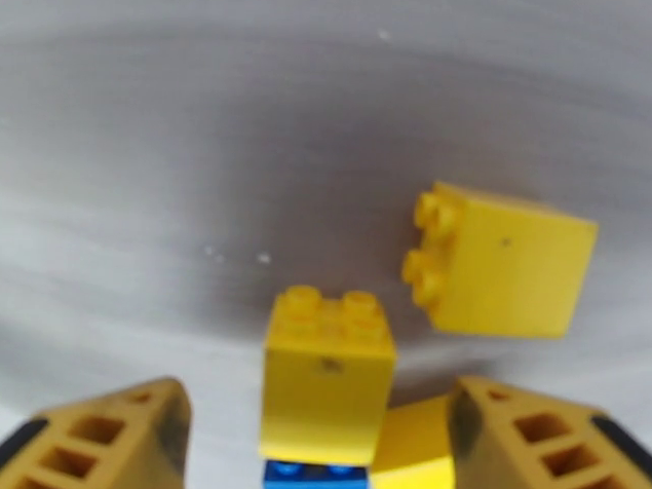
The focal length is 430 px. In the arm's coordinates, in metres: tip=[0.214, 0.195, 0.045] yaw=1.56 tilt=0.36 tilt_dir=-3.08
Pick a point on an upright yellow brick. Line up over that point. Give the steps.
Upright yellow brick: pixel (327, 377)
Spot straight below the gripper: (334, 391)
Error right in the image ≈ -0.002 m
Error up in the image ≈ 0.004 m
Image right, in the arm's axes = (cos(yaw), sin(yaw)) = (cos(1.56), sin(1.56)) = (0.011, 1.000)
Image up, in the arm's axes = (-sin(yaw), cos(yaw)) = (-1.000, 0.011)
Move = error right · image right + error up · image up = -0.002 · (0.011, 1.000) + 0.004 · (-1.000, 0.011) = (-0.004, -0.002) m
Target = tip + move = (0.214, 0.195) + (-0.004, -0.002) = (0.210, 0.193) m
Length of the move = √((-0.004)² + (-0.002)²) = 0.004 m
Lined up before moving (within 0.02 m)? 0.004 < 0.02, so yes
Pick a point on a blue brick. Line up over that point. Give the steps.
Blue brick: pixel (317, 481)
Spot straight below the gripper: (334, 391)
Error right in the image ≈ -0.005 m
Error up in the image ≈ -0.037 m
Image right, in the arm's axes = (cos(yaw), sin(yaw)) = (cos(1.56), sin(1.56)) = (0.011, 1.000)
Image up, in the arm's axes = (-sin(yaw), cos(yaw)) = (-1.000, 0.011)
Move = error right · image right + error up · image up = -0.005 · (0.011, 1.000) + (-0.037) · (-1.000, 0.011) = (0.037, -0.005) m
Target = tip + move = (0.214, 0.195) + (0.037, -0.005) = (0.251, 0.190) m
Length of the move = √(0.037² + (-0.005)²) = 0.037 m
Lined up before moving (within 0.02 m)? 0.037 ≥ 0.02, so no
